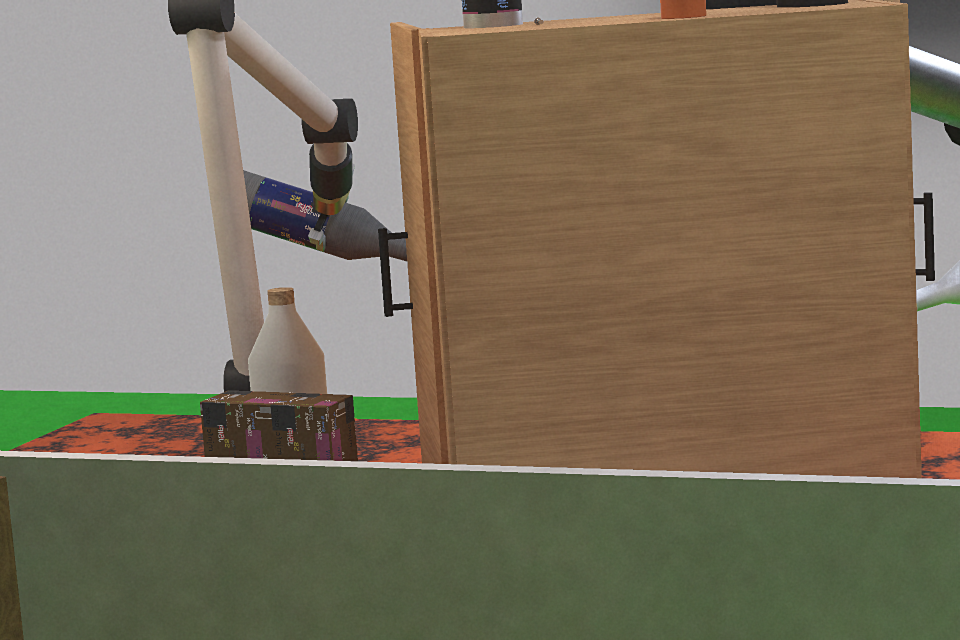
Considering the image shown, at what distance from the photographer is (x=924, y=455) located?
2759mm

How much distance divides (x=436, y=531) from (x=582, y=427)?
1.179 ft

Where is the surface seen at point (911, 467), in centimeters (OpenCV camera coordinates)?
(45.5, 15.6, 225.9)

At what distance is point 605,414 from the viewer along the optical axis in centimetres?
223.5

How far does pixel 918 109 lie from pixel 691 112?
2.427 ft

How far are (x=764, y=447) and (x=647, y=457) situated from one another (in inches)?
4.86

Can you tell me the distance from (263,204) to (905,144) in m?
1.077

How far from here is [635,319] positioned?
87.34 inches

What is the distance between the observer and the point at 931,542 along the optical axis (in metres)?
1.757

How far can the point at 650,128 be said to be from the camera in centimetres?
218.4

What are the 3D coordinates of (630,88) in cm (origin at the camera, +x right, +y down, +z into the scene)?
(15.3, -23.5, 217.6)

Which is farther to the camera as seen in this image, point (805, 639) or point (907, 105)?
point (907, 105)

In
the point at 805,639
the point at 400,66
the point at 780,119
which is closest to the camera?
the point at 805,639

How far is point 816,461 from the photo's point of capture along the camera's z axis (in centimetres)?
225.4

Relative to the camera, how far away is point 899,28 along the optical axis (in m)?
2.178

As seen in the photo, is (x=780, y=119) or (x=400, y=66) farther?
(x=400, y=66)

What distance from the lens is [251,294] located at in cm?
255.0

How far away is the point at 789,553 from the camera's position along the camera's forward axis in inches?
70.95

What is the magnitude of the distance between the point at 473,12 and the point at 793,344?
0.489 m

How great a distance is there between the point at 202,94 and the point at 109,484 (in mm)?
600

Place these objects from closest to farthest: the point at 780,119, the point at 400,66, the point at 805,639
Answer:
the point at 805,639 < the point at 780,119 < the point at 400,66

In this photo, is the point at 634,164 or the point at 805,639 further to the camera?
the point at 634,164

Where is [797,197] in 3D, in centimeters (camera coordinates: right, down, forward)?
(32.6, -12.6, 220.3)
